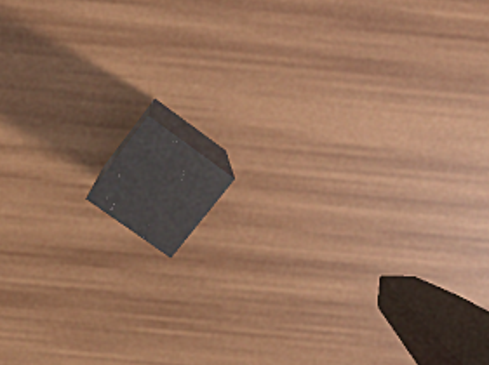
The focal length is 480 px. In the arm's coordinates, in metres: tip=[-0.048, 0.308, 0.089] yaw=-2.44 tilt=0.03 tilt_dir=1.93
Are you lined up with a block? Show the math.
Block: pixel (162, 179)
Spot straight below the gripper: (176, 208)
Error right in the image ≈ -0.005 m
Error up in the image ≈ 0.010 m
Image right, in the arm's axes = (cos(yaw), sin(yaw)) = (cos(-2.44), sin(-2.44)) = (-0.764, -0.645)
Image up, in the arm's axes = (-sin(yaw), cos(yaw)) = (0.645, -0.764)
Move = error right × image right + error up × image up = -0.005 × (-0.764, -0.645) + 0.010 × (0.645, -0.764) = (0.010, -0.004) m
Goal = tip + move = (-0.048, 0.308) + (0.010, -0.004) = (-0.038, 0.304) m
Length of the move = √(0.010² + (-0.004)²) = 0.011 m
Lined up (within 0.02 m)? 0.011 < 0.02, so yes
